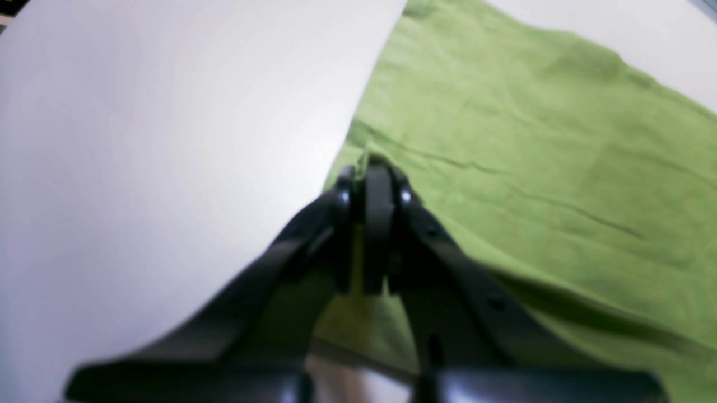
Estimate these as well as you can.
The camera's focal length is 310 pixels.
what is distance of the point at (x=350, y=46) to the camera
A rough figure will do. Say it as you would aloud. twenty-three centimetres
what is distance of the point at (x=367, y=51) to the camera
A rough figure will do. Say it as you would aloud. twenty-three centimetres
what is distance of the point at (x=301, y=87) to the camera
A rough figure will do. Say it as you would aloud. twenty-one centimetres
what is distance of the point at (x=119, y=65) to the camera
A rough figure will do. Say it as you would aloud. twenty-one centimetres
